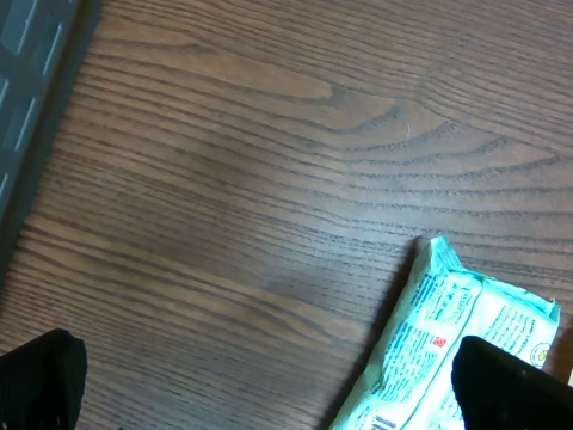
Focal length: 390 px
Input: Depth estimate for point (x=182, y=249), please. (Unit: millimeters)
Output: 213
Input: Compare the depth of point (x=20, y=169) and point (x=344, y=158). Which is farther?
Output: point (x=344, y=158)
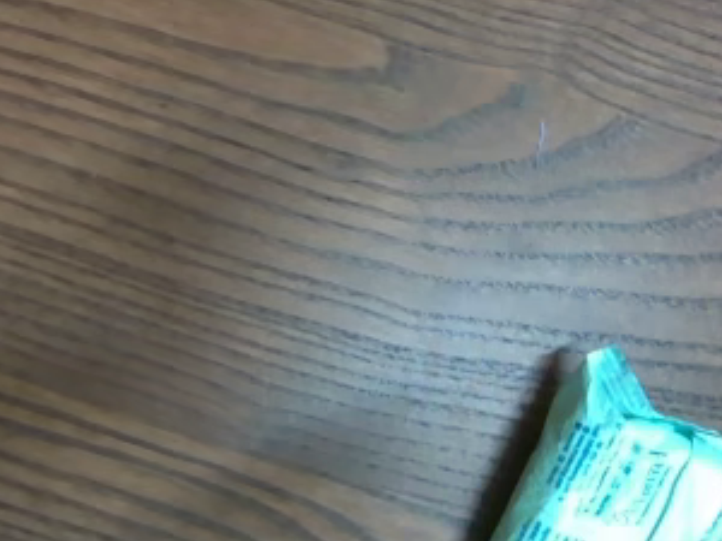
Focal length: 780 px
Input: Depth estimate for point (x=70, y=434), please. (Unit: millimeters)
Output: 203
